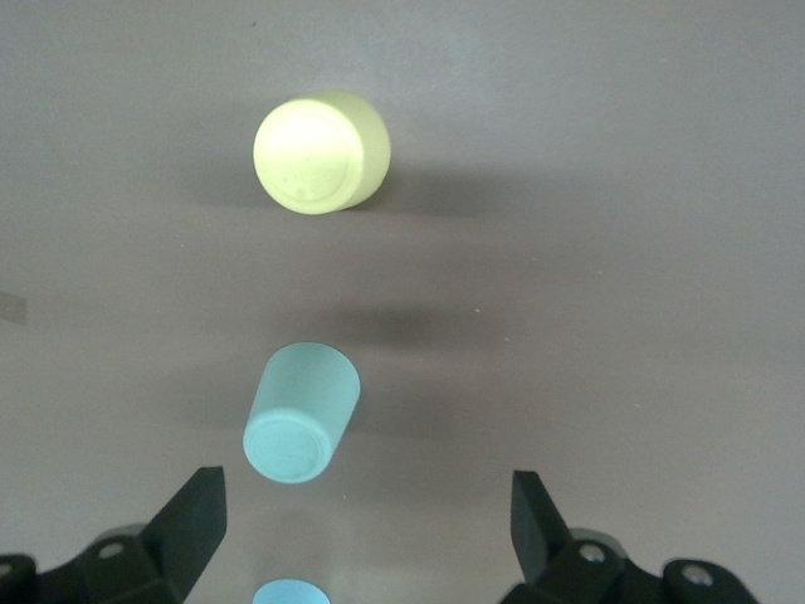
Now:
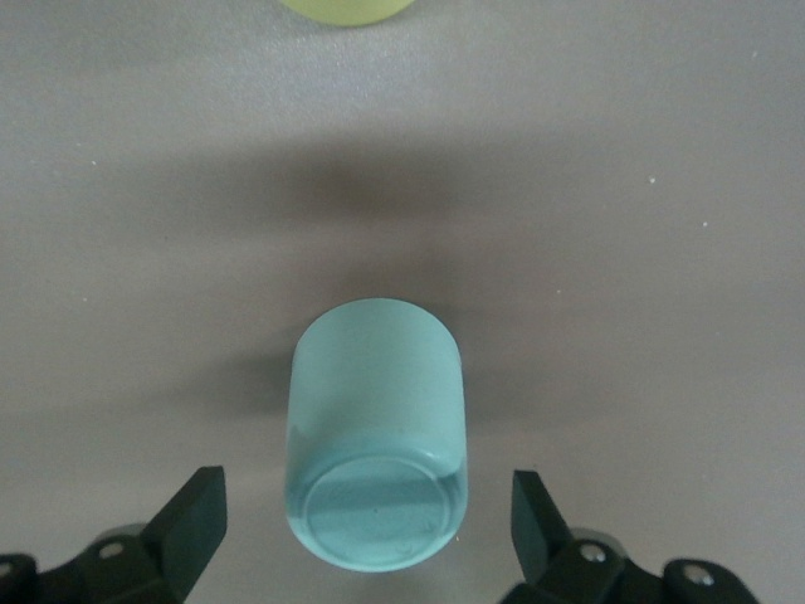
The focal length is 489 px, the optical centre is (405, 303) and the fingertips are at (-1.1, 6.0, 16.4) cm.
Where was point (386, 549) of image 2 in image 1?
[288, 470]
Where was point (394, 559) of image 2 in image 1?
[291, 476]
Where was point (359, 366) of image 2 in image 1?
[294, 379]
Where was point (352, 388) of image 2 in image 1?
[287, 388]
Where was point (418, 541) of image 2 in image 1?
[303, 469]
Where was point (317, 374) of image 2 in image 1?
[273, 378]
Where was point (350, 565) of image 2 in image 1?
[269, 476]
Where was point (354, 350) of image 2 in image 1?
[295, 370]
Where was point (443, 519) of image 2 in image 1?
[317, 460]
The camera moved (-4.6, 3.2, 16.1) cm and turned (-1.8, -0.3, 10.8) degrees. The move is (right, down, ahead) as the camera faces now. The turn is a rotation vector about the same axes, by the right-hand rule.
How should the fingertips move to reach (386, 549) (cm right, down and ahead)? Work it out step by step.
Match in image 1: (288, 470)
Lens distortion: small
Without the rotation = (288, 470) rotated by (1.8, 0.3, -10.8) degrees = (323, 471)
Parallax in y = 471 - 549 = -78 px
Pixels from centre = 471 - 303 = 168 px
Depth = (focal length * move down - pixels from centre * move ahead) / parallax = (489 * 3.2 - 168 * 16.1) / (-78) = (1564.8 - 2704.8) / (-78) = -1140 / (-78) = 14.6 cm
Right of the camera = (x - centre x) * depth / focal length = (386 - 405) * 14.6 / 489 = -0.6 cm
Down from the camera = (y - centre y) * depth / focal length = (549 - 303) * 14.6 / 489 = 7.3 cm
Offset = (right, down, depth) - fingertips = (-0.6, 7.3, 14.6) - (-1.1, 6.0, 16.4) = (0.5, 1.3, -1.8) cm
Between the fingers? maybe
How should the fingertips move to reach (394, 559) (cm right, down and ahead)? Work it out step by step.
Match in image 1: (291, 476)
Lens distortion: small
Without the rotation = (291, 476) rotated by (1.8, 0.3, -10.8) degrees = (327, 477)
Parallax in y = 477 - 559 = -82 px
Pixels from centre = 477 - 303 = 174 px
Depth = (focal length * move down - pixels from centre * move ahead) / parallax = (489 * 3.2 - 174 * 16.1) / (-82) = (1564.8 - 2801.4) / (-82) = -1236.6 / (-82) = 15.1 cm
Right of the camera = (x - centre x) * depth / focal length = (394 - 405) * 15.1 / 489 = -0.3 cm
Down from the camera = (y - centre y) * depth / focal length = (559 - 303) * 15.1 / 489 = 7.9 cm
Offset = (right, down, depth) - fingertips = (-0.3, 7.9, 15.1) - (-1.1, 6.0, 16.4) = (0.8, 1.9, -1.3) cm
Between the fingers? no
